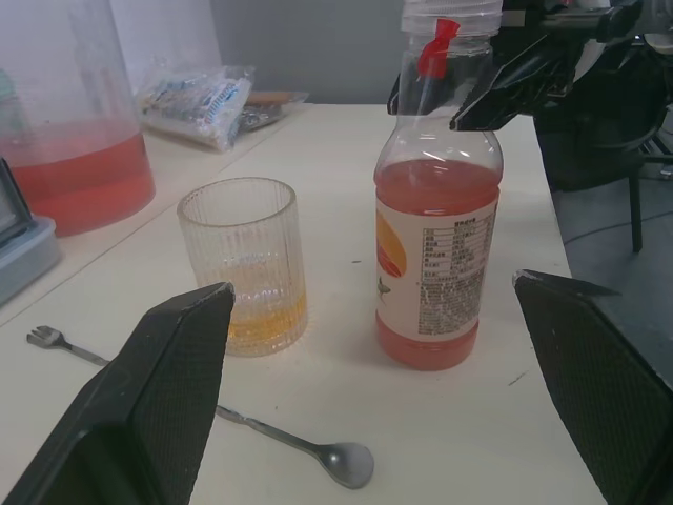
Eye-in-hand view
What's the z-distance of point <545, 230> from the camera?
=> 14.1 inches.
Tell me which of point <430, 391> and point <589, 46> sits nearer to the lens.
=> Point <589, 46>.
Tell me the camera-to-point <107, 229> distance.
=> 16.4 inches.
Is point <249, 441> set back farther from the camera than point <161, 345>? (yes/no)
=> Yes.
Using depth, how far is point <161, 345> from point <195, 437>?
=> 0.8 inches.
